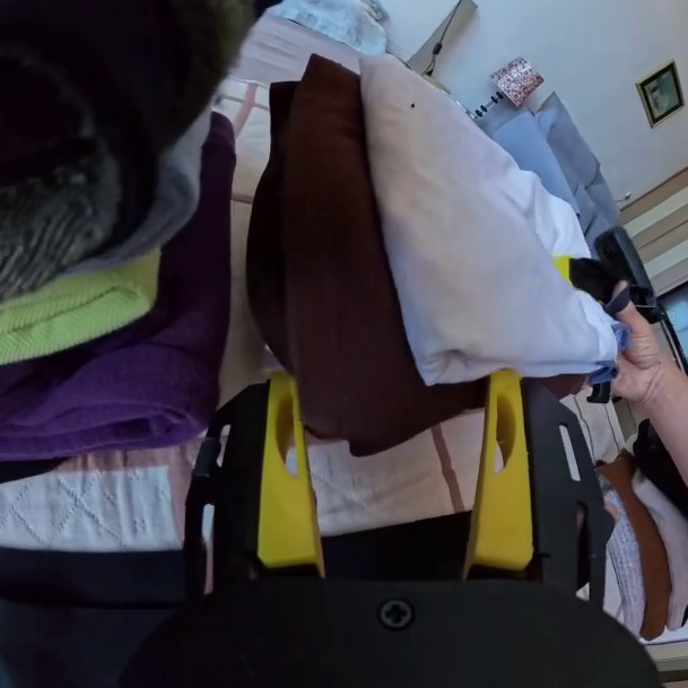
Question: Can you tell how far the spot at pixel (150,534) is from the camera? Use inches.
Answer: approximately 5.6 inches

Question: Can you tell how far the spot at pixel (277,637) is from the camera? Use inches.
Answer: approximately 1.6 inches

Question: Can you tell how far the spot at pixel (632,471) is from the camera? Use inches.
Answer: approximately 15.2 inches

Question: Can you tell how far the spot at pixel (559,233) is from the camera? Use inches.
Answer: approximately 10.7 inches

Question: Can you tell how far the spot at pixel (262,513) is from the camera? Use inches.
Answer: approximately 2.7 inches

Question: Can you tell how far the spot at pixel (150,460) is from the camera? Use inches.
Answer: approximately 6.5 inches

